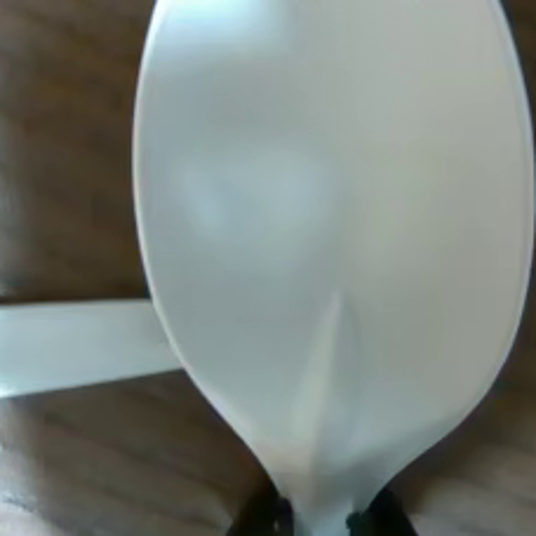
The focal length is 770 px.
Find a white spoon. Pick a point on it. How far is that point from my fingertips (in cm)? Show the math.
Where the fingertips would meet: at (305, 531), depth ≈ 9.5 cm
White spoon: at (337, 125), depth ≈ 7.6 cm
Ahead = object depth − fingertip depth = 7.6 − 9.5 = -1.9 cm
Right of the fingertips ≈ 0.3 cm
Down from the fingertips ≈ -4.7 cm
Straight-line distance = √(ahead² + right² + down²) = √((-1.9)² + 0.3² + (-4.7)²) = 5.1 cm
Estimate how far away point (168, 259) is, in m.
0.080
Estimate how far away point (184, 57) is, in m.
0.074
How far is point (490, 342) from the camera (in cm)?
8.4
